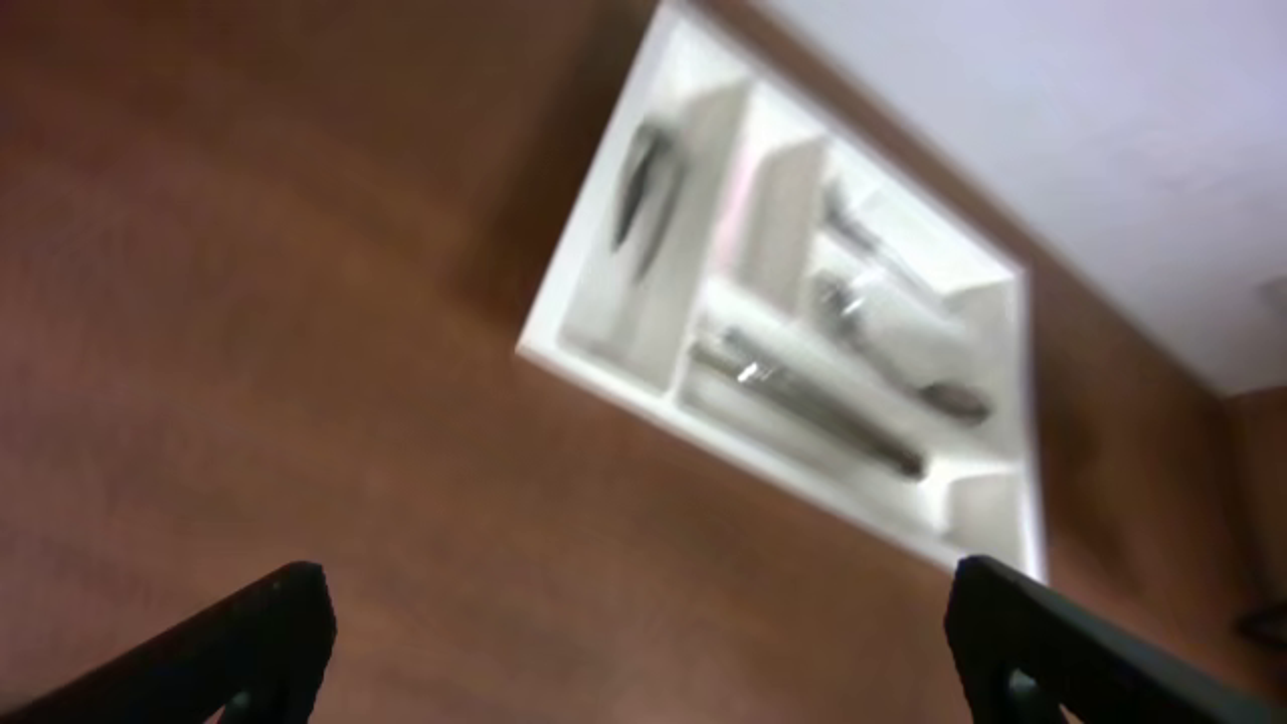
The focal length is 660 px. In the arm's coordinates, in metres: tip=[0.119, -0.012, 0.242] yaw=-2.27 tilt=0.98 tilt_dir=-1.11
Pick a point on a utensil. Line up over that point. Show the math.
Utensil: at (726, 352)
Spot straight below the gripper: (351, 624)
Offset right in the picture ≈ 0.211 m
Offset up in the picture ≈ 0.181 m
Picture right, in the arm's axes = (cos(yaw), sin(yaw)) = (cos(-2.27), sin(-2.27)) = (-0.644, -0.765)
Picture up, in the arm's axes = (-sin(yaw), cos(yaw)) = (0.765, -0.644)
Move = offset right × picture right + offset up × picture up = 0.211 × (-0.644, -0.765) + 0.181 × (0.765, -0.644) = (0.003, -0.278) m
New position = tip + move = (0.119, -0.012) + (0.003, -0.278) = (0.122, -0.290) m
Length of the move = √(0.003² + (-0.278)²) = 0.278 m
Lined up before moving (within 0.02 m)? 0.278 ≥ 0.02, so no
